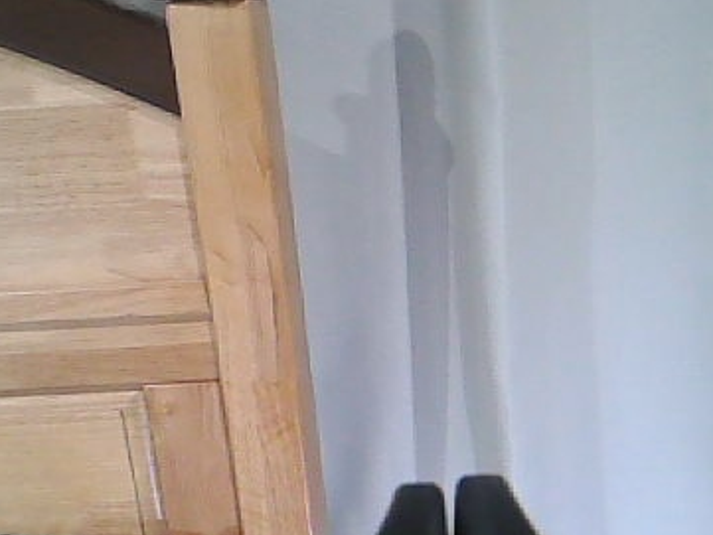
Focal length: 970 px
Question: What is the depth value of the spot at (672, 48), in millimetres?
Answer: 807

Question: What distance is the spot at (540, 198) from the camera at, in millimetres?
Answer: 837

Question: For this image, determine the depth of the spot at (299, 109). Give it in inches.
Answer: 34

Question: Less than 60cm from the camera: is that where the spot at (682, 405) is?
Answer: No.

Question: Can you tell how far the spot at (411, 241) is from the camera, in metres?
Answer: 0.89

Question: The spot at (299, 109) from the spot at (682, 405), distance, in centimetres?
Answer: 43

